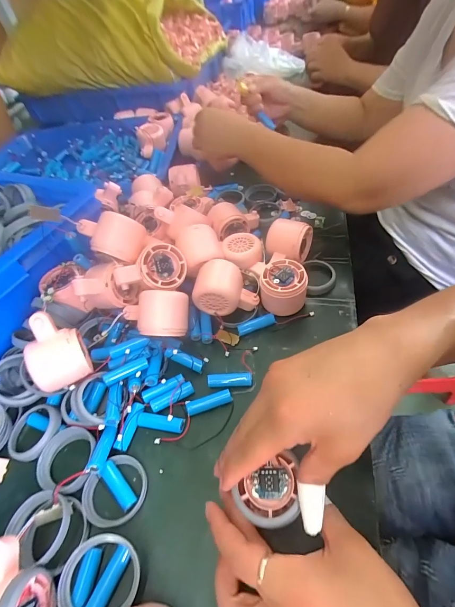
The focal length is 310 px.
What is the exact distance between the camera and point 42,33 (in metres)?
0.84

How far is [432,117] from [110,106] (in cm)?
89.3

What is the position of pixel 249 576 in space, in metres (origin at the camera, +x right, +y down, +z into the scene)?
(0.015, 0.178, 0.194)

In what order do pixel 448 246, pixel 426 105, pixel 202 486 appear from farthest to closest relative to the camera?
pixel 448 246 → pixel 426 105 → pixel 202 486

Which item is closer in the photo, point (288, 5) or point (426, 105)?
point (426, 105)

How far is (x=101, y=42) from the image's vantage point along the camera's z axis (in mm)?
832

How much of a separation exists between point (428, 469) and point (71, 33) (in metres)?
1.20

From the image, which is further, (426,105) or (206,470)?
(426,105)

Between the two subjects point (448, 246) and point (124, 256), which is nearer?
point (124, 256)

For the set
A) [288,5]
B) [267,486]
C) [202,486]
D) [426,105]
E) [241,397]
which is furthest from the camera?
[288,5]

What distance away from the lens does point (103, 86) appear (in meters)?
0.89

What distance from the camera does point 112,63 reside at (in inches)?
33.25

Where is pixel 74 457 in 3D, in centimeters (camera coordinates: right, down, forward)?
(-16.2, 16.4, 32.4)

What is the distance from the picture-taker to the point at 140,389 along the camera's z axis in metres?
0.34

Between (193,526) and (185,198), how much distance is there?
461 millimetres

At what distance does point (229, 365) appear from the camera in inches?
14.49

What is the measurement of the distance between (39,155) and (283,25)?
1450 millimetres

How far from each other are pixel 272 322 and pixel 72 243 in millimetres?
280

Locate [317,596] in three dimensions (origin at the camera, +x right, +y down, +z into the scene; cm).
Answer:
(5.5, 17.7, 17.8)

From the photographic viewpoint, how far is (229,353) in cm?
37.8

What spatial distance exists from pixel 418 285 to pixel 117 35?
94.7 cm

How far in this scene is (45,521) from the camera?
0.912ft

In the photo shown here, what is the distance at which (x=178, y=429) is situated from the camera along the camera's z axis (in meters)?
0.32
